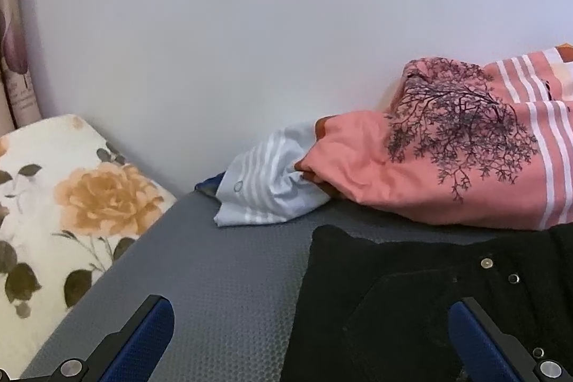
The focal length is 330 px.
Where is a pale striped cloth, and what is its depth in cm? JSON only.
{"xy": [266, 182], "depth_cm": 38.5}
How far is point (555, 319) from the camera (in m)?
0.173
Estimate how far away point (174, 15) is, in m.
0.448
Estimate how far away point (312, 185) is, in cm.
39.1
